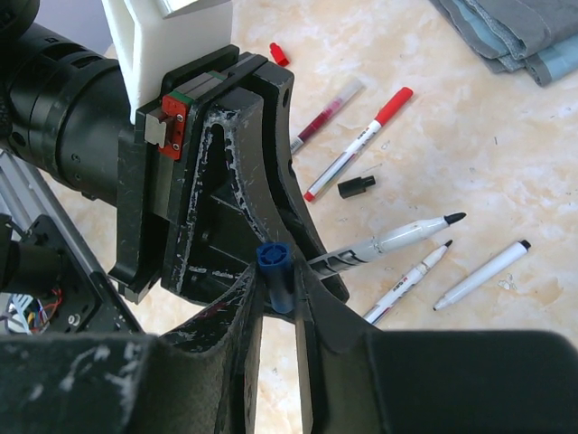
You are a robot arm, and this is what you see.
How far does pixel (x=107, y=114) sit from pixel (x=116, y=274)? Answer in inches. Answer: 2.5
Hey, which is nearer the camera, pixel (x=456, y=57) or pixel (x=116, y=274)? Answer: pixel (x=116, y=274)
If I'm looking through this camera, how far away is pixel (x=122, y=347)? Answer in inches. Answer: 1.3
Which one is more in the foreground, pixel (x=165, y=139) or pixel (x=414, y=208)? Answer: pixel (x=165, y=139)
Depth reading at pixel (x=107, y=114)? Answer in inches. Answer: 5.1
Pixel (x=123, y=80) is how far from the camera? Answer in inches. Answer: 5.4
